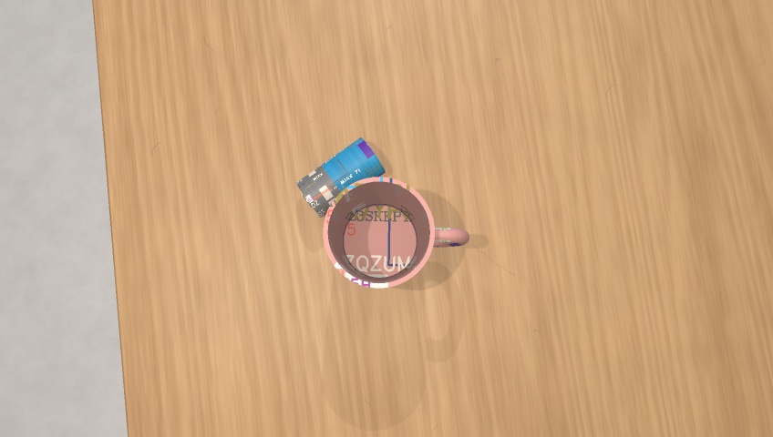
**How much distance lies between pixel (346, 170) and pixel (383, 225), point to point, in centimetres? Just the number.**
6

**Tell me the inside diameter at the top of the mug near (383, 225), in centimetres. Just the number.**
7

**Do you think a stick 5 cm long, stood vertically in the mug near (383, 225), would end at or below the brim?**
yes

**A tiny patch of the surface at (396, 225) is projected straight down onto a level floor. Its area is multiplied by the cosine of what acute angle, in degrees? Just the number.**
0

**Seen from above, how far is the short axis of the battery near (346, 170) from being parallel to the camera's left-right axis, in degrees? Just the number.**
52

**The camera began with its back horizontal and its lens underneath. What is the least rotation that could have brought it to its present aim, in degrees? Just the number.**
6

